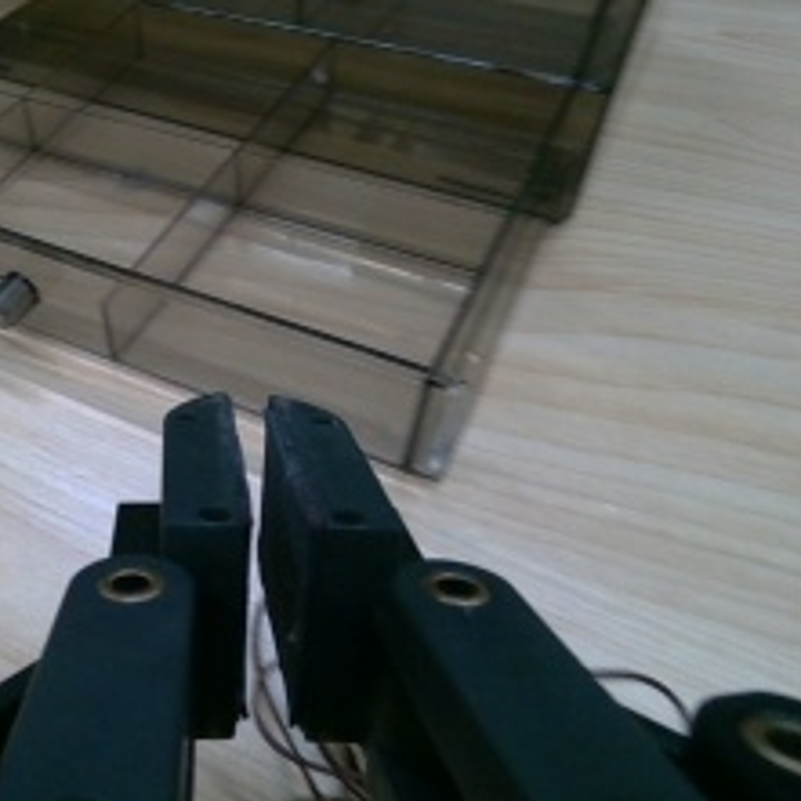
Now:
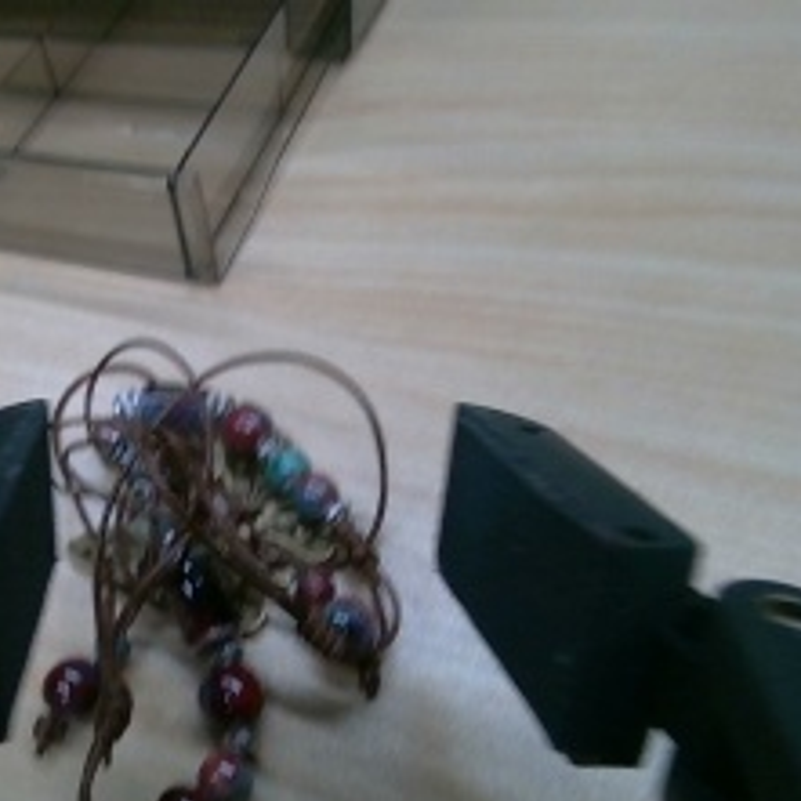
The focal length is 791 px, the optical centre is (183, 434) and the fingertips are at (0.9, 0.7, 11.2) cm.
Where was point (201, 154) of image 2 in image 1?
[460, 346]
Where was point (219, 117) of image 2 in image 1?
[479, 301]
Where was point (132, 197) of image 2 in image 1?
[356, 365]
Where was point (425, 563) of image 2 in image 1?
out of view
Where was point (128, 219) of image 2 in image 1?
[337, 382]
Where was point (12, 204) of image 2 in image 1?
[190, 332]
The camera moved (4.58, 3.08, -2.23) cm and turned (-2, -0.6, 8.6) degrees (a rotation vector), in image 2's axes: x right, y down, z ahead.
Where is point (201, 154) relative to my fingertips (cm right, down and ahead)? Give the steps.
Match in image 1: (460, 346)
Lens distortion: small
Without the rotation = (460, 346) rotated by (2, 0.6, -8.6) degrees = (452, 276)
Shift in x = 452 - 201 = 251 px
Pixels from centre = 452 - 183 = 269 px
Depth = (focal length · move right - pixels from centre · move ahead) / shift = (791 · 4.58 - 269 · (-2.23)) / 251 = (3622.78 - (-599.87)) / 251 = 4222.65 / 251 = 16.8 cm
Right of the camera = (x - centre x) · depth / focal length = (201 - 183) · 16.8 / 791 = 0.4 cm
Down from the camera = (y - centre y) · depth / focal length = (154 - 434) · 16.8 / 791 = -5.9 cm
Offset = (right, down, depth) - fingertips = (0.4, -5.9, 16.8) - (0.9, 0.7, 11.2) = (-0.5, -6.6, 5.6) cm
If I closed now, would that point be between the fingertips? no
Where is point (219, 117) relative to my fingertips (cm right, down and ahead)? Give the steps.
Match in image 1: (479, 301)
Lens distortion: small
Without the rotation = (479, 301) rotated by (2, 0.6, -8.6) degrees = (465, 228)
Shift in x = 465 - 219 = 246 px
Pixels from centre = 465 - 183 = 282 px
Depth = (focal length · move right - pixels from centre · move ahead) / shift = (791 · 4.58 - 282 · (-2.23)) / 246 = (3622.78 - (-628.86)) / 246 = 4251.64 / 246 = 17.3 cm
Right of the camera = (x - centre x) · depth / focal length = (219 - 183) · 17.3 / 791 = 0.8 cm
Down from the camera = (y - centre y) · depth / focal length = (117 - 434) · 17.3 / 791 = -6.9 cm
Offset = (right, down, depth) - fingertips = (0.8, -6.9, 17.3) - (0.9, 0.7, 11.2) = (-0.1, -7.6, 6.1) cm
If I closed now, would that point be between the fingertips? no
